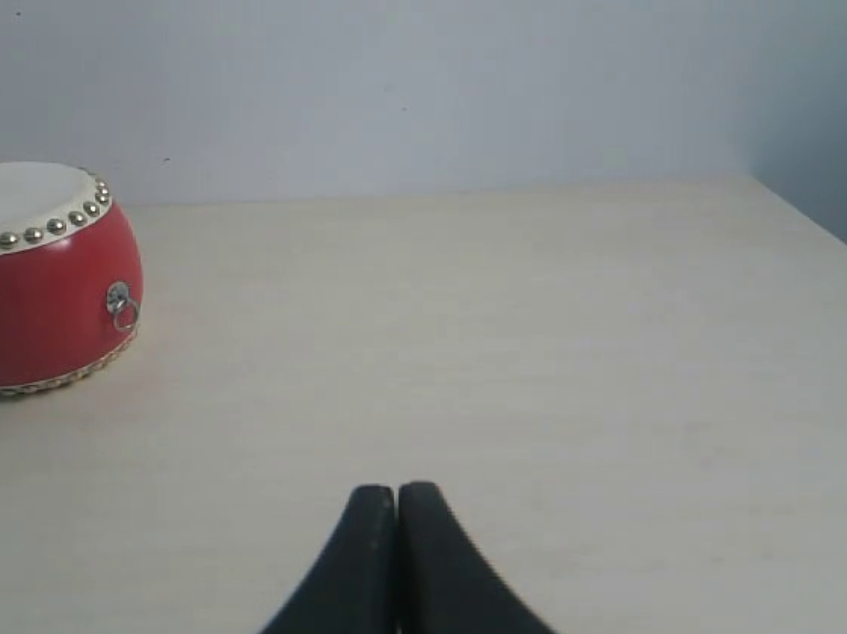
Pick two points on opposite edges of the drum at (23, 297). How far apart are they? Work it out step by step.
True size ≈ 14.4 cm
Opposite edges: (23, 162), (23, 394)
Apparent size = 394 − 162 = 232 px
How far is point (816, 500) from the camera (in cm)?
36.3
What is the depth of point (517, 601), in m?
0.083
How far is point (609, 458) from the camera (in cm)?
38.9
